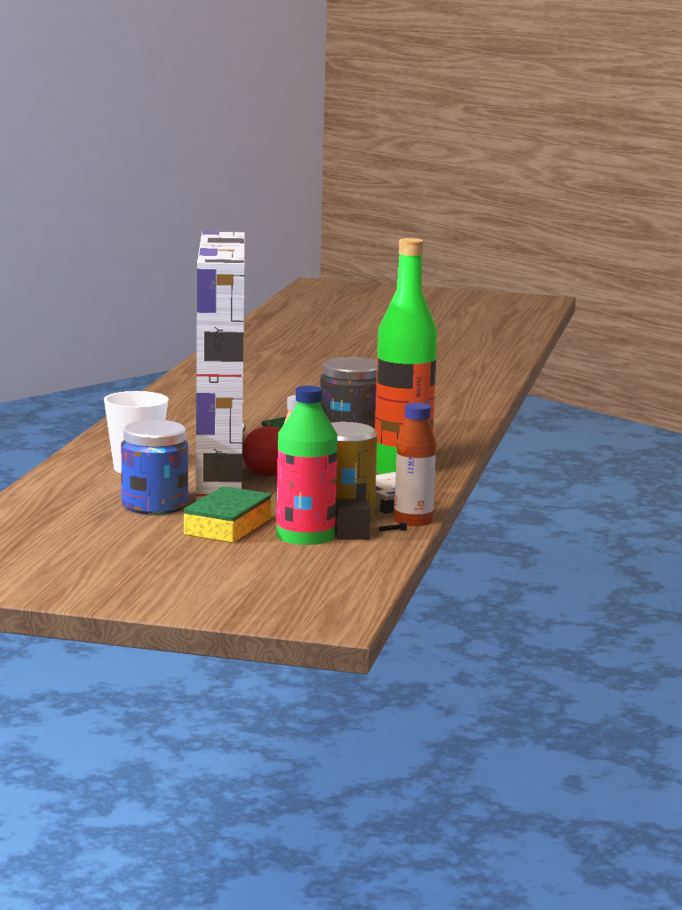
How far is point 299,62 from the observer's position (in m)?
6.67

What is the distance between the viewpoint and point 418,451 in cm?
222.2

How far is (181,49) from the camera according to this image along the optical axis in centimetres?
628.0

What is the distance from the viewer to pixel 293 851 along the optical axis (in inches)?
127.94

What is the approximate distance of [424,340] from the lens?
239.4cm

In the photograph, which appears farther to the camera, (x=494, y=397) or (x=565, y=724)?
(x=565, y=724)

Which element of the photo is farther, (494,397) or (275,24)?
(275,24)

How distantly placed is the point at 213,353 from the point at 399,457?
10.02 inches

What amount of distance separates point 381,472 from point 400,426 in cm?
7.0

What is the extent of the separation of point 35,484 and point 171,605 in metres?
0.46

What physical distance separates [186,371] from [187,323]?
3.63 metres

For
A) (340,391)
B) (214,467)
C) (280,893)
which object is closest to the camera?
(214,467)

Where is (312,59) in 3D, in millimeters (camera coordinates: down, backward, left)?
(-1396, -6708, 102)

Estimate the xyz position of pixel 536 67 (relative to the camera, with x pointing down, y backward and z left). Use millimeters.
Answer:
(-1244, -6086, -628)

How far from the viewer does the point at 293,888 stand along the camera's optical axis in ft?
10.27

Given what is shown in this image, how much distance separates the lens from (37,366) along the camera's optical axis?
614.3 cm

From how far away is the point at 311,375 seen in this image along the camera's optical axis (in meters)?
2.95

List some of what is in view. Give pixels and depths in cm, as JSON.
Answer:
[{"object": "sponge", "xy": [226, 514], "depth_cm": 216.9}, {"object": "cube", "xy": [352, 519], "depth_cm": 218.7}]
